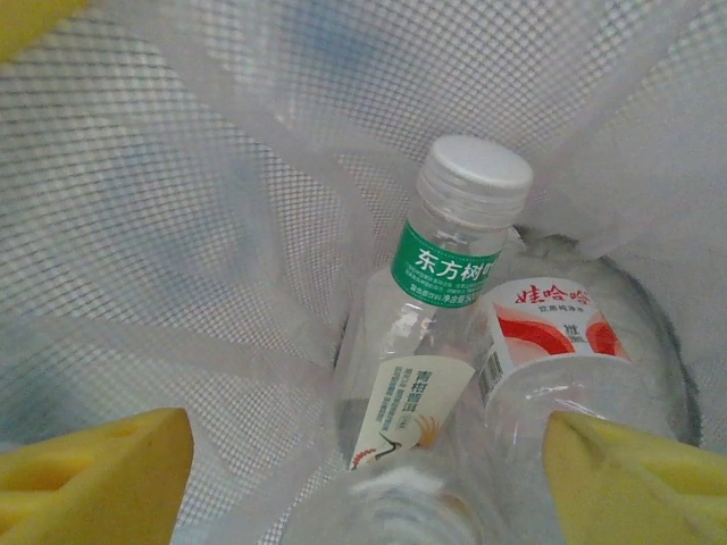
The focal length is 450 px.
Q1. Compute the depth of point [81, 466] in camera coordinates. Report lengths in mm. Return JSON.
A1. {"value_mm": 71}

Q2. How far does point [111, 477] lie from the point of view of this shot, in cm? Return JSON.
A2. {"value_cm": 6.7}

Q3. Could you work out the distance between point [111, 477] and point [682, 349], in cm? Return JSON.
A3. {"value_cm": 29.1}

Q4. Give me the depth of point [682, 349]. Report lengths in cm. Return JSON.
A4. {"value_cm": 25.4}

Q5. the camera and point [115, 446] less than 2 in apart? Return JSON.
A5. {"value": false}

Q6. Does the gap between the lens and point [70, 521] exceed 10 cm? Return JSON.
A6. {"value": false}

